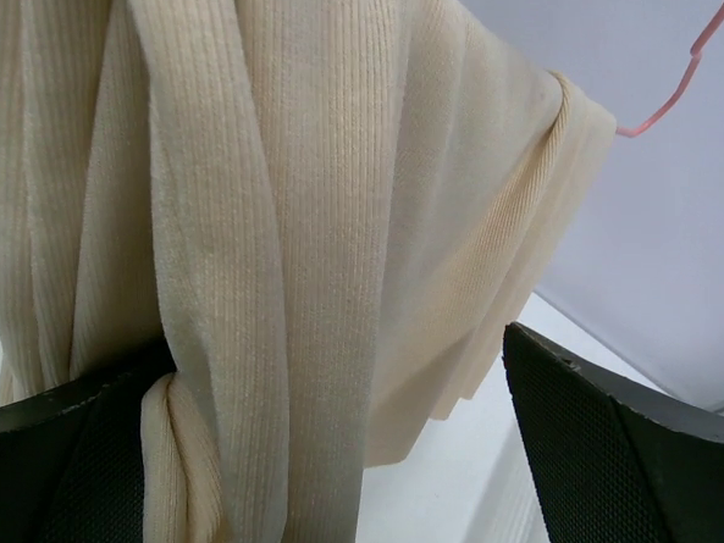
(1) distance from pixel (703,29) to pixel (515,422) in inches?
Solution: ~16.9 inches
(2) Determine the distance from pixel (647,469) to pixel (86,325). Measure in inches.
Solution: Just about 4.2 inches.
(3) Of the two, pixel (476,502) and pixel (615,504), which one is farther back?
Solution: Pixel (476,502) is deeper.
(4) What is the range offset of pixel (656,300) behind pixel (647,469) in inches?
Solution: Roughly 21.2 inches farther from the camera.
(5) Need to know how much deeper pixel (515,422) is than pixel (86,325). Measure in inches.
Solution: 15.9 inches more distance.
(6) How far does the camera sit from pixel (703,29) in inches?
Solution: Around 17.7 inches.
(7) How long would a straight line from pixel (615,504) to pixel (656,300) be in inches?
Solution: 24.6 inches
